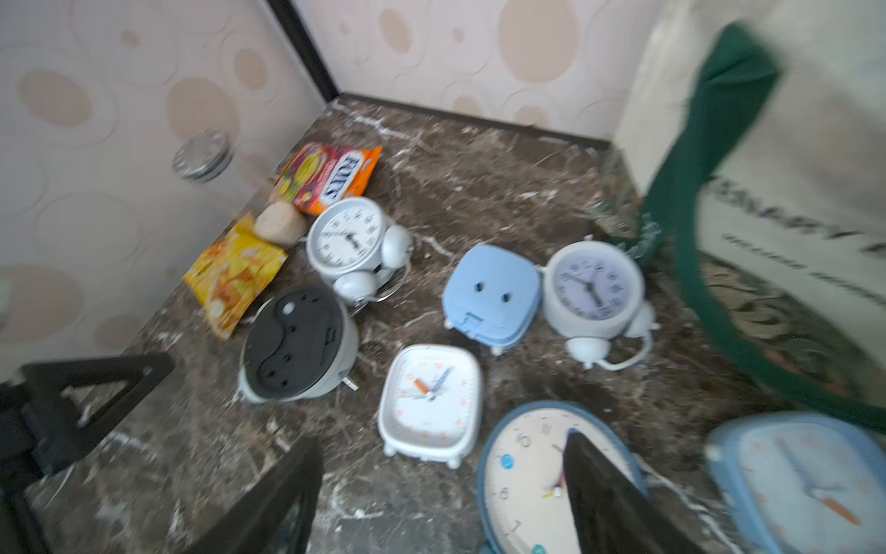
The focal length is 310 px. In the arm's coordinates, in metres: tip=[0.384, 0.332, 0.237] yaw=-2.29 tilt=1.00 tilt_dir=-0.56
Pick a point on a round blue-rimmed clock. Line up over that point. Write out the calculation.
Round blue-rimmed clock: at (528, 475)
Where the gripper would land: (498, 461)
Error right in the image ≈ 0.023 m
Error up in the image ≈ -0.009 m
Image right, in the arm's axes = (cos(yaw), sin(yaw)) = (cos(-2.29), sin(-2.29)) = (-0.659, -0.752)
Image up, in the arm's axes = (-sin(yaw), cos(yaw)) = (0.752, -0.659)
Move = error right × image right + error up × image up = 0.023 × (-0.659, -0.752) + (-0.009) × (0.752, -0.659) = (-0.022, -0.011) m
Target = tip + move = (0.384, 0.332) + (-0.022, -0.011) = (0.362, 0.321) m
Distance to move = √((-0.022)² + (-0.011)²) = 0.025 m
Lined up to begin with (within 0.02 m)? 0.025 ≥ 0.02, so no
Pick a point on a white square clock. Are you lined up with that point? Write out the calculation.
White square clock: at (430, 397)
Where the gripper would land: (498, 461)
Error right in the image ≈ -0.057 m
Error up in the image ≈ 0.047 m
Image right, in the arm's axes = (cos(yaw), sin(yaw)) = (cos(-2.29), sin(-2.29)) = (-0.659, -0.752)
Image up, in the arm's axes = (-sin(yaw), cos(yaw)) = (0.752, -0.659)
Move = error right × image right + error up × image up = -0.057 × (-0.659, -0.752) + 0.047 × (0.752, -0.659) = (0.073, 0.012) m
Target = tip + move = (0.384, 0.332) + (0.073, 0.012) = (0.457, 0.344) m
Distance to move = √(0.073² + 0.012²) = 0.074 m
Lined up (within 0.02 m)? 0.074 ≥ 0.02, so no
